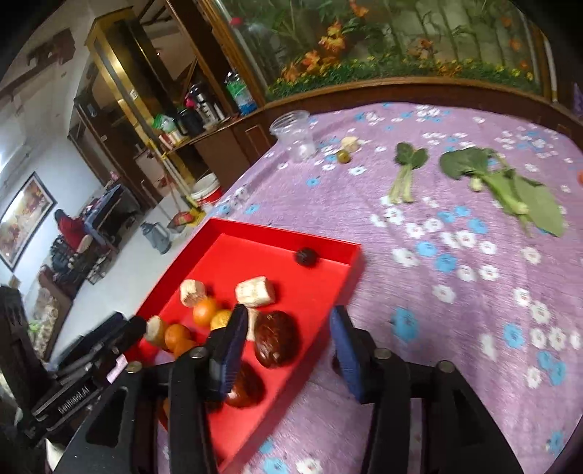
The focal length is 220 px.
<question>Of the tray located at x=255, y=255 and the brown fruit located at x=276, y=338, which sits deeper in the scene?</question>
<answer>tray</answer>
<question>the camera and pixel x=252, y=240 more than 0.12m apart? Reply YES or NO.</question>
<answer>YES.</answer>
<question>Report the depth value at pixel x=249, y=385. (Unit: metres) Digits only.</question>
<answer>0.155</answer>
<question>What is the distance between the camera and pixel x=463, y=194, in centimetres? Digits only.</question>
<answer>20.7</answer>
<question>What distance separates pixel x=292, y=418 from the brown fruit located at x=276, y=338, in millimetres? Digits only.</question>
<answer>68</answer>
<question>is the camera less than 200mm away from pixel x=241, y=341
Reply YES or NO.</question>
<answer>YES.</answer>
